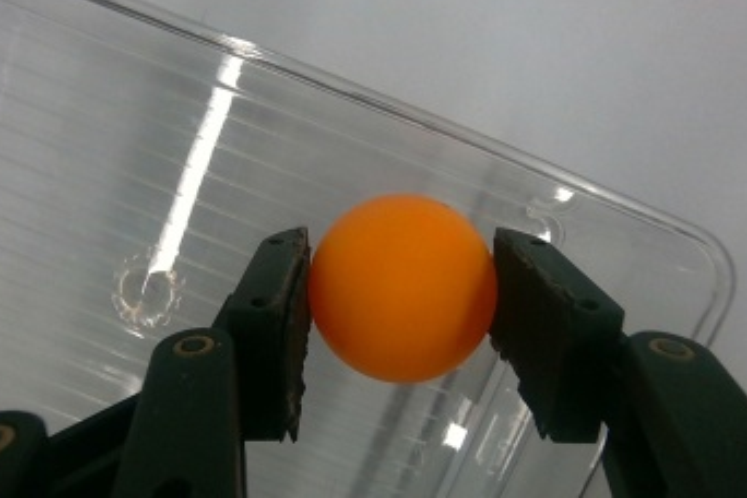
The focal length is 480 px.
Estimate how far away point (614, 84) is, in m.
0.157
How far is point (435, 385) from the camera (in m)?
0.174
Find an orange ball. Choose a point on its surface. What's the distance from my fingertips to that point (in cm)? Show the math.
Where the fingertips would meet: pixel (400, 267), depth ≈ 11.4 cm
Orange ball: pixel (402, 269), depth ≈ 8.0 cm
Ahead = object depth - fingertip depth = 8.0 - 11.4 = -3.4 cm
Right of the fingertips ≈ -0.2 cm
Down from the fingertips ≈ -0.2 cm
Total distance = √(ahead² + right² + down²) = √((-3.4)² + (-0.2)² + (-0.2)²) = 3.4 cm
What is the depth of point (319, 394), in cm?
17.7
